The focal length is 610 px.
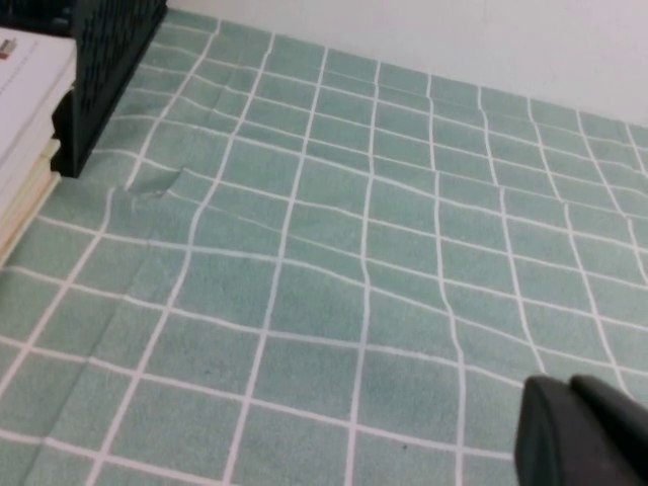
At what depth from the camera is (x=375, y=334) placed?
0.308m

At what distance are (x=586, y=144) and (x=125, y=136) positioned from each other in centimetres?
39.4

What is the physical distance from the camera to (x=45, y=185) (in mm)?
306

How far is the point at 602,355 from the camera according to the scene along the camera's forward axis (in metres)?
0.347

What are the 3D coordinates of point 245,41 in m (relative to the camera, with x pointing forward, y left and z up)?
(0.528, 0.061, 0.180)

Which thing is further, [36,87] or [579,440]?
[36,87]

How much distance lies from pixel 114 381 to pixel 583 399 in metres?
0.202

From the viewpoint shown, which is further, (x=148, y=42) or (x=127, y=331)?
(x=148, y=42)

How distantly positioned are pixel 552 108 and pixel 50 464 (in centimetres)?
52.4

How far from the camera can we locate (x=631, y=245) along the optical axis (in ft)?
1.456

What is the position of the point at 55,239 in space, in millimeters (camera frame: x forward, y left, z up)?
(305, 129, 5)

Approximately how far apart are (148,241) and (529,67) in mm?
413

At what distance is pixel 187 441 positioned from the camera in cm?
24.3

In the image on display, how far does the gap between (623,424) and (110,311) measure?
234 millimetres

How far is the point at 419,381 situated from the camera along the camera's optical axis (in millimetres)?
293

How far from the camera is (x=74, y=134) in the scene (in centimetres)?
31.9

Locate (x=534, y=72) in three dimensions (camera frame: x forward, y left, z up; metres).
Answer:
(0.573, -0.202, 0.166)

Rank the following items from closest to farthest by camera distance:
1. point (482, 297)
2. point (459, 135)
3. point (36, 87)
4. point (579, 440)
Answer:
point (579, 440)
point (36, 87)
point (482, 297)
point (459, 135)

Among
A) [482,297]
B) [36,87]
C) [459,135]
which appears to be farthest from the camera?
[459,135]

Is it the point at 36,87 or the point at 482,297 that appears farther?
the point at 482,297

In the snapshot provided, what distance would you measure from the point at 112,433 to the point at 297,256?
13.7 cm

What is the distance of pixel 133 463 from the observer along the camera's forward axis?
0.231 meters

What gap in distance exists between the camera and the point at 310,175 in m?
0.406
